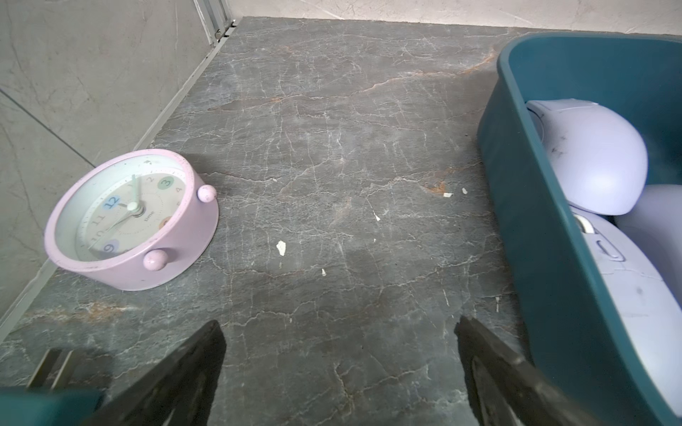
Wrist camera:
Q: Which of the lilac alarm clock near [133, 222] and the teal box near [621, 71] is closer to the fingertips of the robot arm?
A: lilac alarm clock
